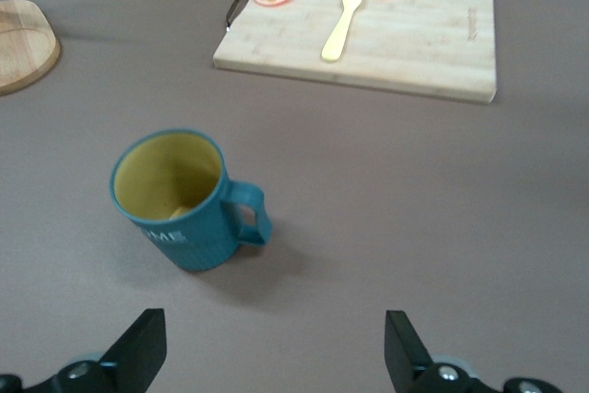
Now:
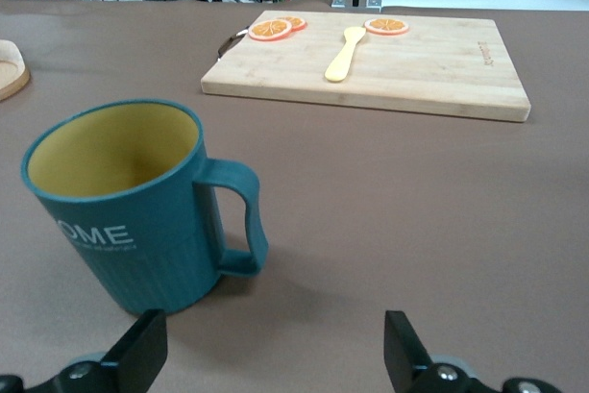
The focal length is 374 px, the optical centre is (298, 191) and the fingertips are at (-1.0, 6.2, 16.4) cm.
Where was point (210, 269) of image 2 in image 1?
[232, 242]
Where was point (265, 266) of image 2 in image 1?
[270, 237]
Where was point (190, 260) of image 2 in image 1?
[220, 241]
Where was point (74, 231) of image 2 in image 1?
[148, 232]
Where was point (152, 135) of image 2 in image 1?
[186, 152]
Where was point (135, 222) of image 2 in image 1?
[186, 230]
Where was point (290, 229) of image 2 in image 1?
[290, 204]
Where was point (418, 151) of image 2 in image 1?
[395, 133]
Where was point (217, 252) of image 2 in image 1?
[236, 231]
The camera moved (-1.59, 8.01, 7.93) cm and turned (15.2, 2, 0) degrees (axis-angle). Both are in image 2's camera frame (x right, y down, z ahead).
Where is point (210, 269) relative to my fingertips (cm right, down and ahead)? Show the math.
Match in image 1: (232, 242)
Lens distortion: small
With the camera's turn undone = (232, 242) rotated by (-15.2, -2, 0) degrees = (213, 350)
Parallax in y = 350 - 269 = 81 px
Pixels from centre = 350 - 191 = 159 px
Depth = (focal length × move down - pixels from centre × move ahead) / parallax = (374 × 8.01 - 159 × 7.93) / 81 = (2995.74 - 1260.87) / 81 = 1734.87 / 81 = 21.4 cm
Right of the camera = (x - centre x) × depth / focal length = (210 - 298) × 21.4 / 374 = -5.0 cm
Down from the camera = (y - centre y) × depth / focal length = (269 - 191) × 21.4 / 374 = 4.5 cm
From the fingertips = (right, down, depth) - fingertips = (-5.0, 4.5, 21.4) - (-1.0, 6.2, 16.4) = (-4.0, -1.7, 5.0) cm
Would closing now pinch that exact spot? no
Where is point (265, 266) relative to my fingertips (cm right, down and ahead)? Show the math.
Match in image 1: (270, 237)
Lens distortion: small
With the camera's turn undone = (270, 237) rotated by (-15.2, -2, 0) degrees = (254, 344)
Parallax in y = 344 - 266 = 78 px
Pixels from centre = 344 - 191 = 153 px
Depth = (focal length × move down - pixels from centre × move ahead) / parallax = (374 × 8.01 - 153 × 7.93) / 78 = (2995.74 - 1213.29) / 78 = 1782.45 / 78 = 22.9 cm
Right of the camera = (x - centre x) × depth / focal length = (265 - 298) × 22.9 / 374 = -2.0 cm
Down from the camera = (y - centre y) × depth / focal length = (266 - 191) × 22.9 / 374 = 4.6 cm
From the fingertips = (right, down, depth) - fingertips = (-2.0, 4.6, 22.9) - (-1.0, 6.2, 16.4) = (-1.0, -1.6, 6.5) cm
Would closing now pinch that exact spot? no
